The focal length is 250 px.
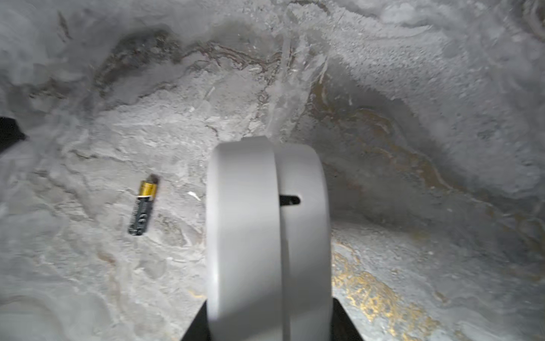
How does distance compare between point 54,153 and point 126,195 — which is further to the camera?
point 54,153

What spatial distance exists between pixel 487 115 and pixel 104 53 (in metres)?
0.393

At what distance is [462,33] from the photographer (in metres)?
0.187

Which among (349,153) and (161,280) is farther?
(161,280)

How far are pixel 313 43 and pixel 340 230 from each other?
15.2 centimetres

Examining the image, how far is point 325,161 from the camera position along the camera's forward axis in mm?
208

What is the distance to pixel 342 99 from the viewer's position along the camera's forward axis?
0.210 meters

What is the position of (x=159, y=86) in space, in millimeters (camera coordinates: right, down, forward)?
(-122, -85, 276)

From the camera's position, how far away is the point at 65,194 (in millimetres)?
306

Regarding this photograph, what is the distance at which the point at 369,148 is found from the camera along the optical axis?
7.82 inches

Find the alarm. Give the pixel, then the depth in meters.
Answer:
[269,261], 0.074 meters

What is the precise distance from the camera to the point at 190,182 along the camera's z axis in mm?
249

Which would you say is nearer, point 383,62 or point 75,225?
point 383,62

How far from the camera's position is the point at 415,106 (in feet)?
0.627

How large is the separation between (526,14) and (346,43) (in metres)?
0.122

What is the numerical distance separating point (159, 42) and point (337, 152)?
23.0 centimetres

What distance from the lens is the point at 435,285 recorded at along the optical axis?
0.570 feet

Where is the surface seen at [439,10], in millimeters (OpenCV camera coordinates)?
(130, -115, 194)
